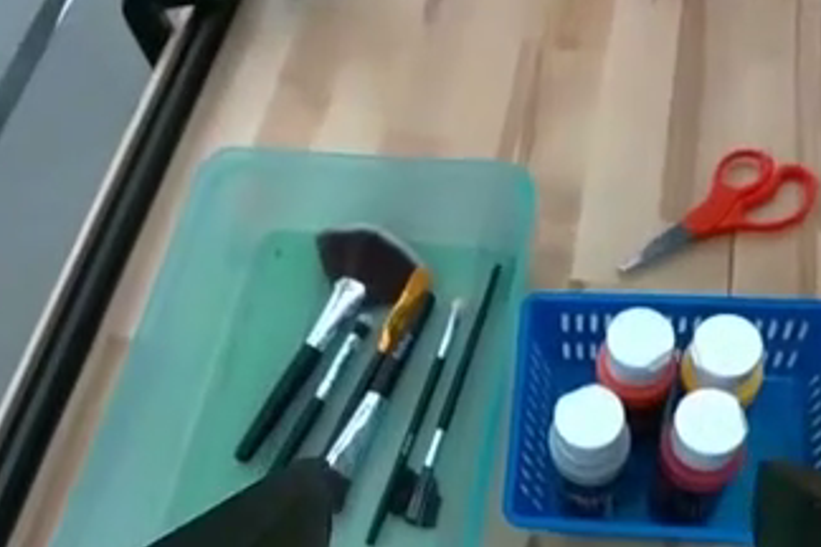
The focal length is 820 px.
1. If the white cap at (708, 416) were shoved to the left across the picture, would it head toward the middle or the edge? Return JSON.
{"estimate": "the middle"}
2. Suppose a cable pulls the red scissors and the white cap at (708, 416) toward the lens at the same speed. Does the red scissors arrive first? Return JSON.
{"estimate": "no"}
3. Imagine walking toward the camera from a point far beyond both objects along its line of sight. Which would you reach second, the red scissors or the white cap at (708, 416)? Return JSON.
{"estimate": "the white cap"}
4. Hooking the blue basket at (809, 414) and towing it leftward across the picture would take it which way, away from the centre or toward the centre? Return JSON.
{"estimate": "toward the centre"}
5. Does a leftward nudge carry the red scissors toward the centre or away from the centre of the image? Return JSON.
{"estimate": "toward the centre"}
6. Would turning the camera left swing it toward or away from the green tray at (241, 287)? Return JSON.
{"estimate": "toward"}
